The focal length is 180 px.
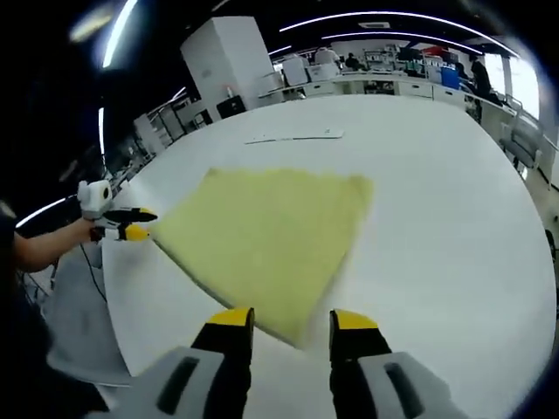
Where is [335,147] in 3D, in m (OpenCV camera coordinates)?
(0.094, -0.151, 0.336)

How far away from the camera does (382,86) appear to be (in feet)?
10.633

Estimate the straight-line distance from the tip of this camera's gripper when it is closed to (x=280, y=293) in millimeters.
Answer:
43

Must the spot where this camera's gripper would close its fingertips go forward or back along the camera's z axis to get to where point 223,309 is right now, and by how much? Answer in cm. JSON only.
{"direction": "forward", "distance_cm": 4.1}

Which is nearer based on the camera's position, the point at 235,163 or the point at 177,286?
the point at 177,286

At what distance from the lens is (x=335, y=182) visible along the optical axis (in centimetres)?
25.2

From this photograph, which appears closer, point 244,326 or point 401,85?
point 244,326

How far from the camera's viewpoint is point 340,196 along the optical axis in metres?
0.229

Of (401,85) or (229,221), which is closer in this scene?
(229,221)

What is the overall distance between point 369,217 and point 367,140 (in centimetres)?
22.5

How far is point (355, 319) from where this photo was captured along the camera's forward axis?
0.091m

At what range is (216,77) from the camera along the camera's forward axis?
2040 millimetres

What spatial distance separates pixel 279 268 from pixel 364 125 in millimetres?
412

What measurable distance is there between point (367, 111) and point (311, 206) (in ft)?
1.538

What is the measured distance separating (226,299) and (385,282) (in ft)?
0.517

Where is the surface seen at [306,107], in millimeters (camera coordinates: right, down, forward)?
(75, -492, 667)

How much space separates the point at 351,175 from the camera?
0.262m

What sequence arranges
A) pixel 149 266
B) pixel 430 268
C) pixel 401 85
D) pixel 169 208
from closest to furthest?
pixel 430 268 → pixel 149 266 → pixel 169 208 → pixel 401 85

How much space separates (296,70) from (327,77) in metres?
0.408

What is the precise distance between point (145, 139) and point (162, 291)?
6.442 metres

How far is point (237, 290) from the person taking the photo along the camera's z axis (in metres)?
0.179

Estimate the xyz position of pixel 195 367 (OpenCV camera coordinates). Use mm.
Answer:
(-34, 53, 46)

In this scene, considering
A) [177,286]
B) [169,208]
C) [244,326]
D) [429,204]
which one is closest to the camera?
[244,326]

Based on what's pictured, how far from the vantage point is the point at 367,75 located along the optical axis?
1839 mm

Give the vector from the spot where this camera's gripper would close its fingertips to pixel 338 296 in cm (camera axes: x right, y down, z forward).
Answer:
(3.3, 0.9, 2.2)

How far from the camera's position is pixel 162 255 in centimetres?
26.0

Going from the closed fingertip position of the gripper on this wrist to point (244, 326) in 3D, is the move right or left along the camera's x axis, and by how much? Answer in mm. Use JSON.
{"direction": "left", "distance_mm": 34}
